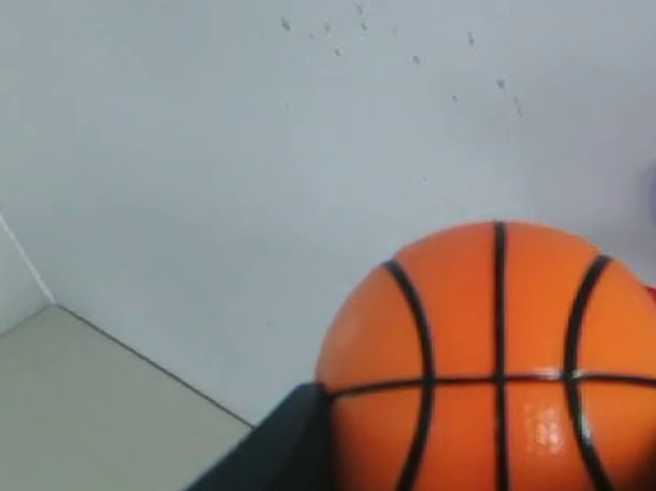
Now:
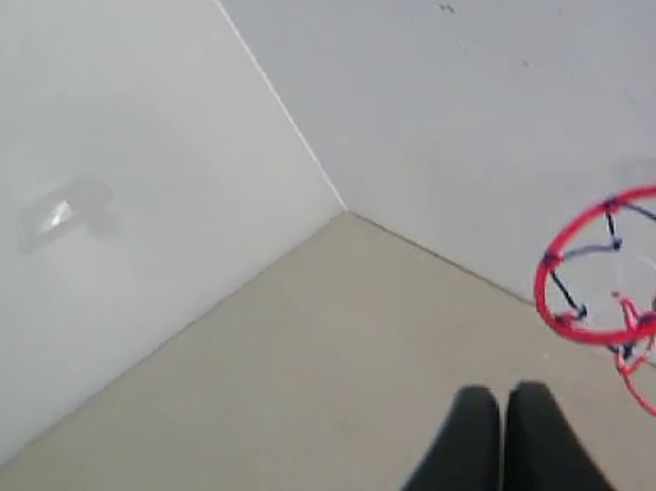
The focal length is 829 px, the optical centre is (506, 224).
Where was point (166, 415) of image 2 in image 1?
out of view
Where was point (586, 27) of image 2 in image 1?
out of view
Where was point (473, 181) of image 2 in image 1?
[218, 270]
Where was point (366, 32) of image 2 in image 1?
[40, 15]
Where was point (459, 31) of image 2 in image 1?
out of view
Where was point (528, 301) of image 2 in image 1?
hidden
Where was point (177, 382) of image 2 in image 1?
out of view
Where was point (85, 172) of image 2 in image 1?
out of view
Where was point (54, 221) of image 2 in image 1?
out of view
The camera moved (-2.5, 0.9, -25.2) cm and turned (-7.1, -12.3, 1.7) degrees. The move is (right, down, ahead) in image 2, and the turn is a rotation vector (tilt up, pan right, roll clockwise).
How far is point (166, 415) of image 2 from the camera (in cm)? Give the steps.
Same point in image 1: out of view, so can't triangulate
Depth by eye: about 90.6 cm
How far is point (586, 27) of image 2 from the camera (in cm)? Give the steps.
Same point in image 1: out of view, so can't triangulate
Depth by eye: about 44.4 cm
